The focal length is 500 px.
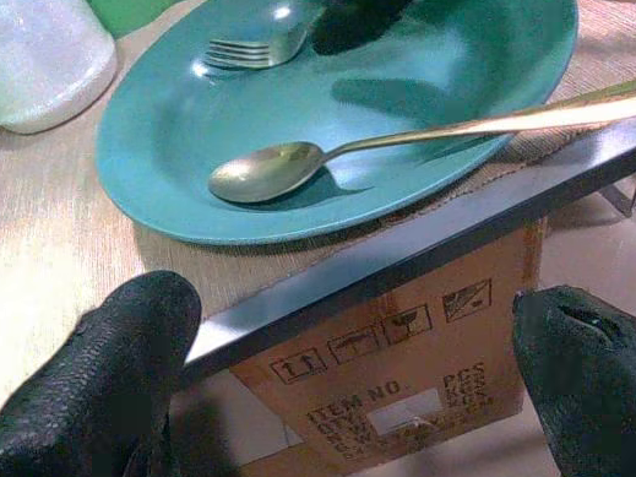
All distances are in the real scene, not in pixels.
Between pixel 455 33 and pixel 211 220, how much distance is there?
152mm

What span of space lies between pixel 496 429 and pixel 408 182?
717 mm

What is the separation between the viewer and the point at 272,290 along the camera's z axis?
20.6 cm

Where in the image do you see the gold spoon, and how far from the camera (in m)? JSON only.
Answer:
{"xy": [268, 173], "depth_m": 0.224}

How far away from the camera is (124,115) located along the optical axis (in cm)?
26.8

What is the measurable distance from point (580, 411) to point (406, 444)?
754 millimetres

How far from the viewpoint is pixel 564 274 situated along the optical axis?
2.826 feet

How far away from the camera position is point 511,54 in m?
0.220

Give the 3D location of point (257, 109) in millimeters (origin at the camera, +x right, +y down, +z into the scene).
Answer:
(-33, -70, 278)

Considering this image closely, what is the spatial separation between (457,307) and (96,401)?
1.542 feet

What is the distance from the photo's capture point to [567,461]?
0.080 meters

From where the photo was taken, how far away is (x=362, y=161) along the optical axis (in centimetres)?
22.4

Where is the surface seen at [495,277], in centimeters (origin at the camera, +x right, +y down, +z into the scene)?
(16.9, 3.8, 48.0)

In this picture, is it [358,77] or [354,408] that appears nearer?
[358,77]

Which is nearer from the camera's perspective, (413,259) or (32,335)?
(413,259)

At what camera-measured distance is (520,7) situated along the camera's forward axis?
226 millimetres

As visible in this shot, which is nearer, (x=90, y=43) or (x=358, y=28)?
(x=358, y=28)

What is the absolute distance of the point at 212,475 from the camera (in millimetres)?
828
